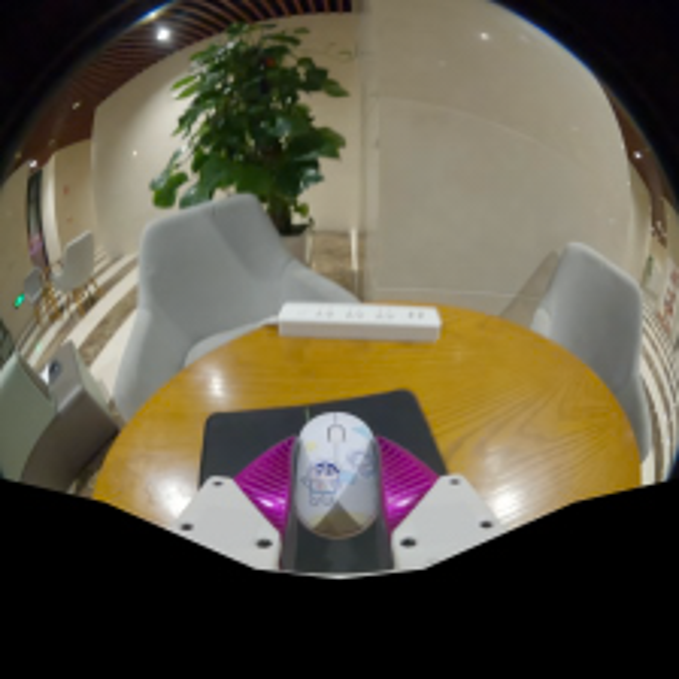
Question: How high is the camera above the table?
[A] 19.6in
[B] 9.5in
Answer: B

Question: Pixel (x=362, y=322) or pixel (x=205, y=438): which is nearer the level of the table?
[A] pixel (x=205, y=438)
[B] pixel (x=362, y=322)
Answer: A

